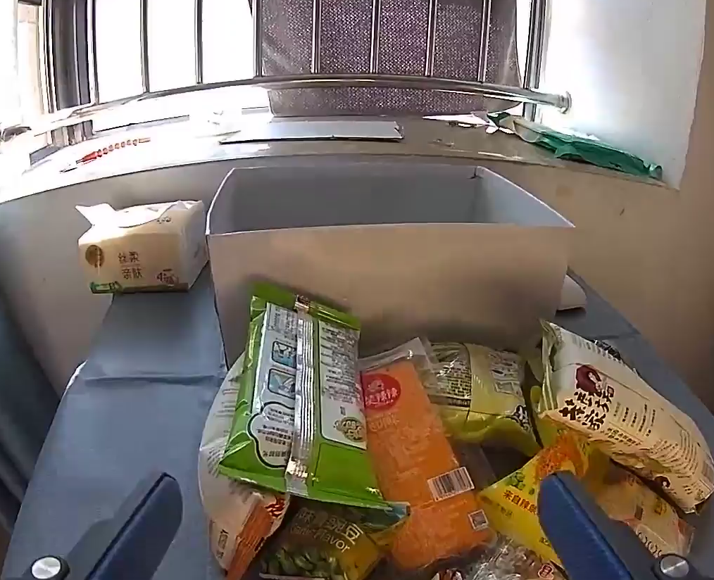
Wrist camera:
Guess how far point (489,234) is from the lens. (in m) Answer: 0.318 metres
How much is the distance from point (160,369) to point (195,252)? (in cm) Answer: 17.3 centimetres
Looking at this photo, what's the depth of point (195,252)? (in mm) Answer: 468 millimetres
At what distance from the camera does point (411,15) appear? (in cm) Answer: 83.5 centimetres
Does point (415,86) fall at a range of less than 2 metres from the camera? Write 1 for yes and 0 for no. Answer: 1
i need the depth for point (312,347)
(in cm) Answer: 24.4 centimetres
